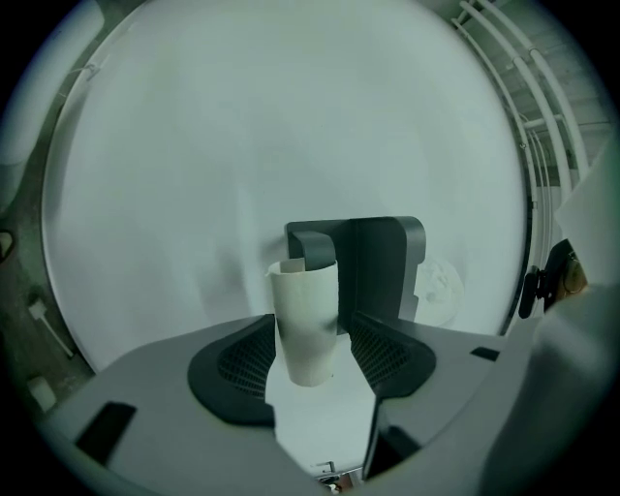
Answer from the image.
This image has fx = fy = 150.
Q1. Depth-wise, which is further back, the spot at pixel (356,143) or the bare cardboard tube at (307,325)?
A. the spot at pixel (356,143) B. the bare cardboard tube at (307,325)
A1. A

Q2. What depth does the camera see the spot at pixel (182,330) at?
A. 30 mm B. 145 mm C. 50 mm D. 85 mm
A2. B

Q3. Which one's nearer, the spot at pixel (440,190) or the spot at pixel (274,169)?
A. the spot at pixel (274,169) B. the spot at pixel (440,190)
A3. A

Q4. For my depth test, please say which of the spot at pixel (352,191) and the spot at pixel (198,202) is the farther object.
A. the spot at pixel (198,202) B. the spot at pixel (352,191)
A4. B

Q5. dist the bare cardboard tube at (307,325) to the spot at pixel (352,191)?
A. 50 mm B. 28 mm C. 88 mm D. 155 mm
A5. D

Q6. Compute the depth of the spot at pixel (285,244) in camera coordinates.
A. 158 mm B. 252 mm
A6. A

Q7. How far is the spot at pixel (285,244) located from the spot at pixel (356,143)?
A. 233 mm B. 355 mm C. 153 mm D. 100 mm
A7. C

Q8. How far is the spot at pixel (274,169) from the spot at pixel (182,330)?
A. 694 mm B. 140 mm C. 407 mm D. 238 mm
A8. D

